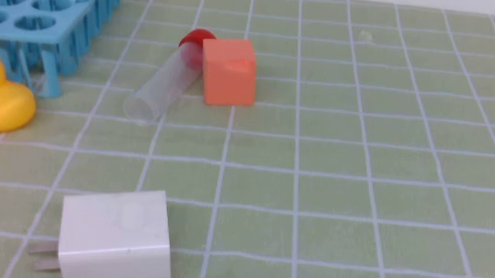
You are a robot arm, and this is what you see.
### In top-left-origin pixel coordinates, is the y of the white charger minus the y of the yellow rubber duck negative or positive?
positive

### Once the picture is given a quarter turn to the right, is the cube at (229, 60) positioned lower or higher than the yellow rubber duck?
lower

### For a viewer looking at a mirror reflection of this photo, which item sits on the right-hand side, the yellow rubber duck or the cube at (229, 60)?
the yellow rubber duck

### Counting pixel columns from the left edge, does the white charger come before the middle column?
yes

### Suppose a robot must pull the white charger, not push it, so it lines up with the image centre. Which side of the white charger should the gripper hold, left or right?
right

